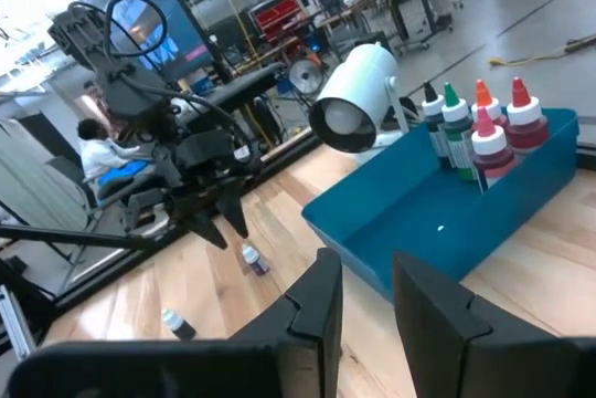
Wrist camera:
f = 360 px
1. If I flick the red nozzle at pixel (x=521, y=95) sideways toward whichever left-or-right border of the image is farthest, does it go right or left?
Left.
2. Which way, left or right, should you tell someone standing in front of the camera and facing it to turn so the small bottle at pixel (x=493, y=158) is straight ahead?
Left.
